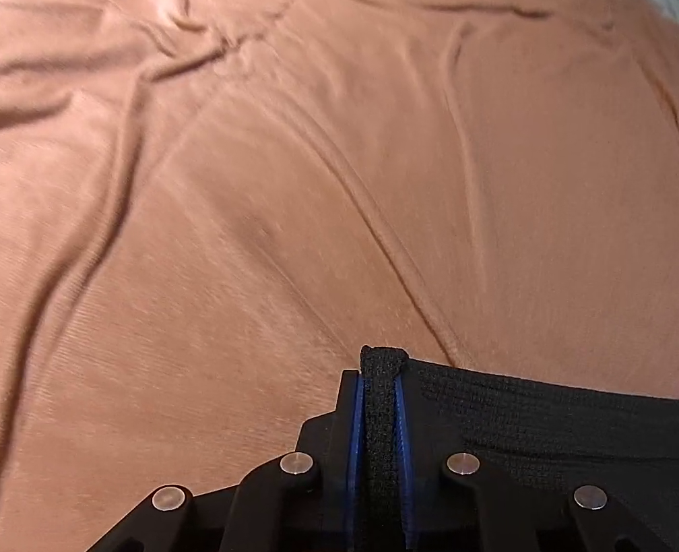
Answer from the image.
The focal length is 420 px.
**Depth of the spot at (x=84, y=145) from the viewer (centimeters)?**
around 23.1 centimeters

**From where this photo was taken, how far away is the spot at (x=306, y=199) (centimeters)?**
around 22.3 centimeters

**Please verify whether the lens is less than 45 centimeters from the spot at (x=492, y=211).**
yep

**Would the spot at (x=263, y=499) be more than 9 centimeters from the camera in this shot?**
nope

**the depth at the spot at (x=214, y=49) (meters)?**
around 0.288 meters

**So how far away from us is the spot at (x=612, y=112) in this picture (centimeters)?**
around 29.7 centimeters

